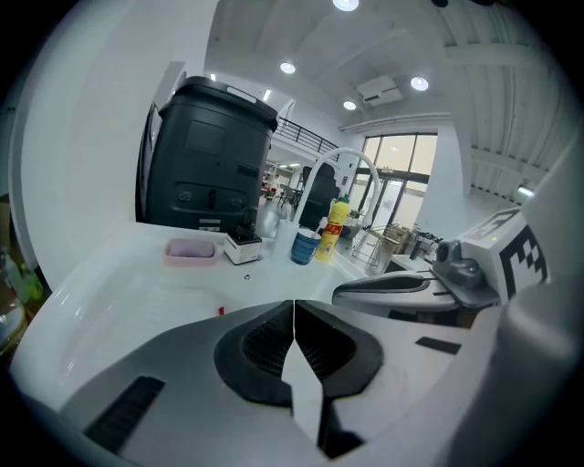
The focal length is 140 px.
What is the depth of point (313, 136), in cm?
500.7
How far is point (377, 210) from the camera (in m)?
4.69
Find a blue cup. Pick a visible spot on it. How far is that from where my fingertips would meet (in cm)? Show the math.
Where the fingertips would meet: at (302, 296), depth ≈ 11.0 cm
Blue cup: at (305, 245), depth ≈ 36.9 cm
Forward = object depth - fingertip depth = 36.9 - 11.0 = 25.9 cm
Right of the fingertips ≈ 2.5 cm
Down from the fingertips ≈ -2.0 cm
Distance = √(forward² + right² + down²) = √(25.9² + 2.5² + (-2.0)²) = 26.1 cm
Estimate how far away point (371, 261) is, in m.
2.50
